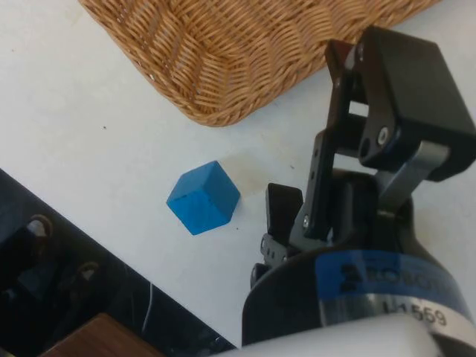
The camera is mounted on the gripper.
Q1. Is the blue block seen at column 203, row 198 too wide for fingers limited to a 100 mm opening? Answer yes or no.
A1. No.

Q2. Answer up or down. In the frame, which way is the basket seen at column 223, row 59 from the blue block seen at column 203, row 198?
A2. Up.

